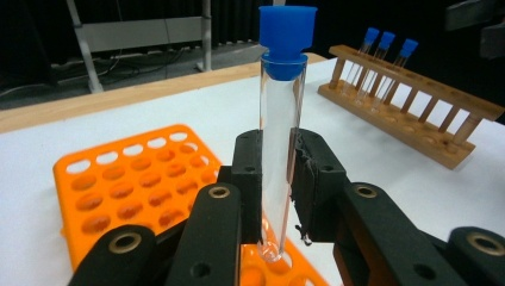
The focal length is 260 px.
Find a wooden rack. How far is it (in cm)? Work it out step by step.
Location: (444, 145)
Edges: (332, 81), (469, 135)
Span in pixels = √((469 - 332)² + (135 - 81)²) = 147 px
True span ≈ 21.5 cm
Distance = focal length × true span / span in pixels = 260 × 21.5 / 147 = 38.0 cm
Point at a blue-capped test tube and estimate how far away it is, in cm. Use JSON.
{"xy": [372, 32], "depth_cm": 37.7}
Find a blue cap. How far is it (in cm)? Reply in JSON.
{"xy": [409, 47], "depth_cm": 35.1}
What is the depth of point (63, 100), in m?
0.413
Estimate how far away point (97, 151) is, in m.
0.233
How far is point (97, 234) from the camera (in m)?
0.171
